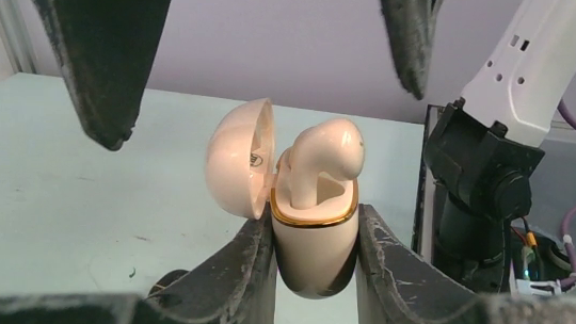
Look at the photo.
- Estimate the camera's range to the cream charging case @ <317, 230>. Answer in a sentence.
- The image puts the cream charging case @ <317, 230> at a depth of 4.3 inches.
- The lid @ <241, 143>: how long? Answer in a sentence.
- In real life, the lid @ <241, 143> is about 1.2 inches long.
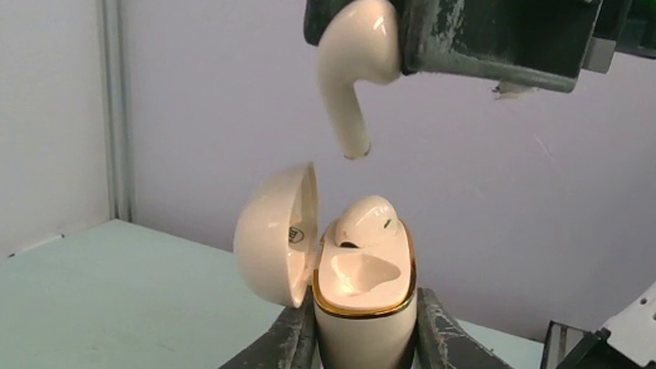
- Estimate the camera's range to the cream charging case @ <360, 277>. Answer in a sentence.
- The image puts the cream charging case @ <360, 277> at a depth of 4.5 inches.
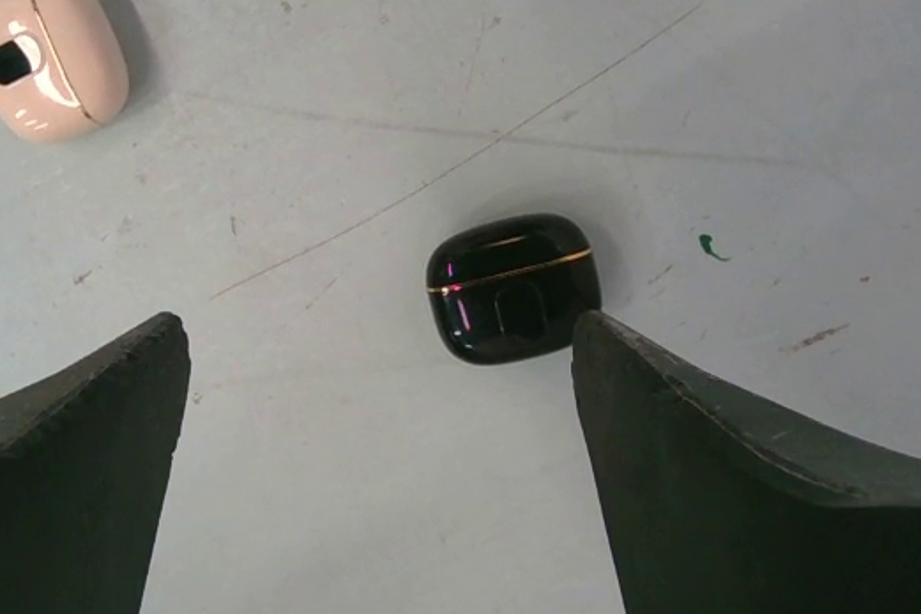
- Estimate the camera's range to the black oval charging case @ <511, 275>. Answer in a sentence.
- The image puts the black oval charging case @ <511, 275> at a depth of 9.3 inches.
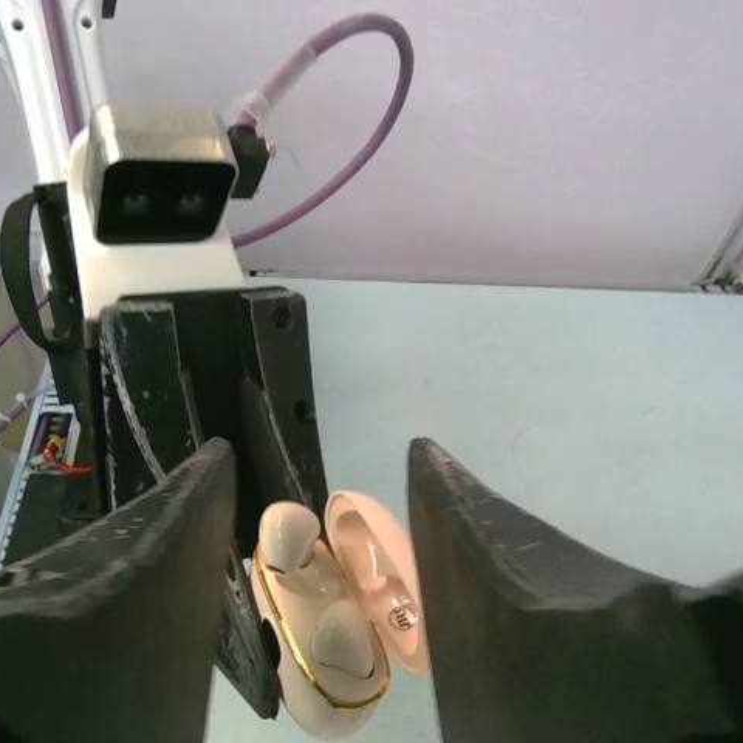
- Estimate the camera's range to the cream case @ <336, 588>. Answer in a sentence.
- The image puts the cream case @ <336, 588> at a depth of 6.8 inches.
